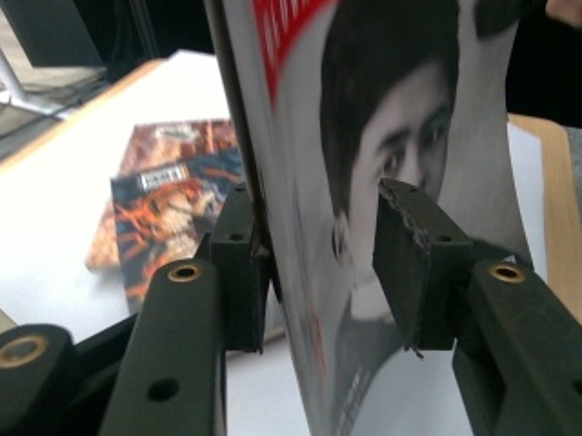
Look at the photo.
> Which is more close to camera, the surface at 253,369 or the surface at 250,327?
The surface at 250,327 is nearer the lens.
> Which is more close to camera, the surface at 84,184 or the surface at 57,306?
The surface at 57,306 is nearer the lens.
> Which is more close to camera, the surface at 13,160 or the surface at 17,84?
The surface at 13,160 is nearer the lens.
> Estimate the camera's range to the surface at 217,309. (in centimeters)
6.6cm or so.
